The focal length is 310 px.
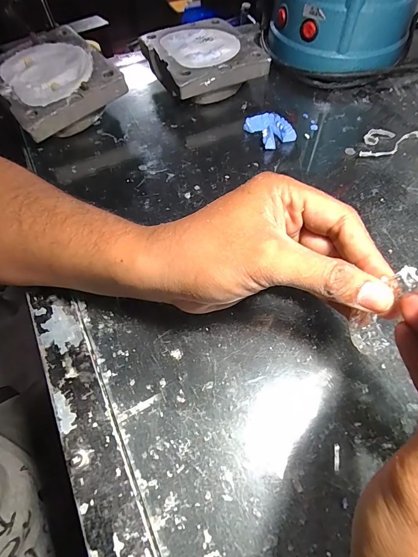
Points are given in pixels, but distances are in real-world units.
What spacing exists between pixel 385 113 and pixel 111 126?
1.035 ft

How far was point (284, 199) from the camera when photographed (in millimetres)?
174

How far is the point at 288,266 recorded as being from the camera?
155 mm

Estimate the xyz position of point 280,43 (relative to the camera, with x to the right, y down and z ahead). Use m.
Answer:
(0.090, -0.293, 0.394)

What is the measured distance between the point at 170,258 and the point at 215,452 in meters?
0.118

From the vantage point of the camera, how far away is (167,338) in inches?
8.90

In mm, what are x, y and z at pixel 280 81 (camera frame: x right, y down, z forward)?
(95, -259, 415)

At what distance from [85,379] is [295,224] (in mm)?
170

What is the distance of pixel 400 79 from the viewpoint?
396 mm

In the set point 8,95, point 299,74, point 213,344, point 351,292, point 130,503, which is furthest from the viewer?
point 299,74

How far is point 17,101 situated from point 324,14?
33.8 centimetres

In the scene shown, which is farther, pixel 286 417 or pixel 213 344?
pixel 213 344

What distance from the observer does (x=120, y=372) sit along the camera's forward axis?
0.217 metres

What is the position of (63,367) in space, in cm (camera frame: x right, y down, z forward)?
(-10.1, 6.2, 22.0)

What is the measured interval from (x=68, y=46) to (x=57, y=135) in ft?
0.346

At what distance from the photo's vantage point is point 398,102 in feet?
1.214

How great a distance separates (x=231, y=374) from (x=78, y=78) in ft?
1.088

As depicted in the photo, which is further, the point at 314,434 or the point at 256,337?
the point at 256,337

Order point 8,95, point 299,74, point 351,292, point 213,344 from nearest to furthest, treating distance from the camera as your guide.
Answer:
1. point 351,292
2. point 213,344
3. point 8,95
4. point 299,74

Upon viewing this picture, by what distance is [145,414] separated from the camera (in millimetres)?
200

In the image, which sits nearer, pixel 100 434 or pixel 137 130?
pixel 100 434

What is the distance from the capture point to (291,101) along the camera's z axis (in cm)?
38.4

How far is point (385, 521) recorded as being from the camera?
91 millimetres
